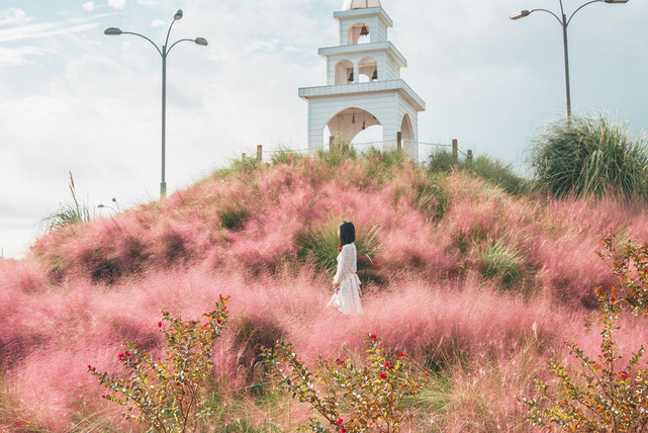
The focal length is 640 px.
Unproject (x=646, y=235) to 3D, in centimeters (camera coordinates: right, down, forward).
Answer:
(643, 37, 1256)

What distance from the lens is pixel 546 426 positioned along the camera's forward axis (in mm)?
4751

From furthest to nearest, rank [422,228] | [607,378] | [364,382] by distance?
[422,228] → [607,378] → [364,382]

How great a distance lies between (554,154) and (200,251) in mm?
9134

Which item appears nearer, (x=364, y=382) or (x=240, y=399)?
(x=364, y=382)

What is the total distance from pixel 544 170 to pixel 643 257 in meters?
8.28

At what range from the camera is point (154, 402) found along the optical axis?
15.4ft

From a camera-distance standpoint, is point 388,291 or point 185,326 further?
point 388,291

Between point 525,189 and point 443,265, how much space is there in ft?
19.8

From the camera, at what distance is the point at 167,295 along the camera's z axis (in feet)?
29.6

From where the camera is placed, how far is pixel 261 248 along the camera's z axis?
12154mm

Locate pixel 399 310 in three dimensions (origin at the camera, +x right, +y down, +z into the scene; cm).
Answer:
(91, 112, 769)

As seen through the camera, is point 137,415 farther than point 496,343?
No

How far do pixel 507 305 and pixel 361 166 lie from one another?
8.61m

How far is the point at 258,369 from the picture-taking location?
7.20 meters

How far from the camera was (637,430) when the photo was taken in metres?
4.82

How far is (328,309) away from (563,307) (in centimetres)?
348

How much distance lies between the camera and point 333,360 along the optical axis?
6.63m

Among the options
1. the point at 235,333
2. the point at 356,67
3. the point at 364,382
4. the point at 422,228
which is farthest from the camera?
the point at 356,67

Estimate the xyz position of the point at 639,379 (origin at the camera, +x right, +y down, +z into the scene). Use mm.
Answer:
(2302, 1190, 4642)

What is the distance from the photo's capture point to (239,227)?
46.1ft

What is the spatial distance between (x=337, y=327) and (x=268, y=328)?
1.04m

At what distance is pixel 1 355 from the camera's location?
806 cm
